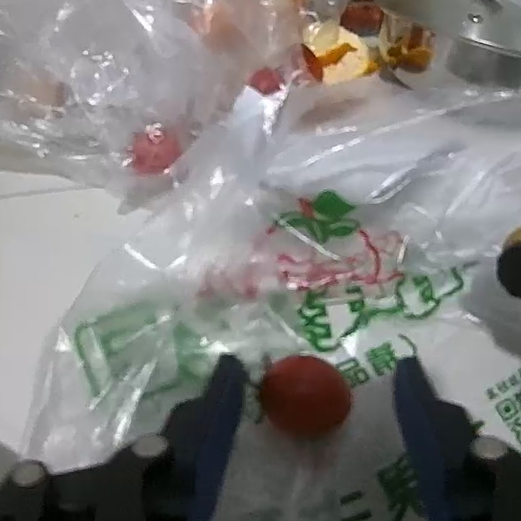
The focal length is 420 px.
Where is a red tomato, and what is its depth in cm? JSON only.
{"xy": [304, 397], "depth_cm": 11.9}
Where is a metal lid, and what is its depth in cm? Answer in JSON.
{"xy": [504, 27], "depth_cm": 25.6}
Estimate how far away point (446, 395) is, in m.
0.143
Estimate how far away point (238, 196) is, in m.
0.140
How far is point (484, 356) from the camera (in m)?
0.154
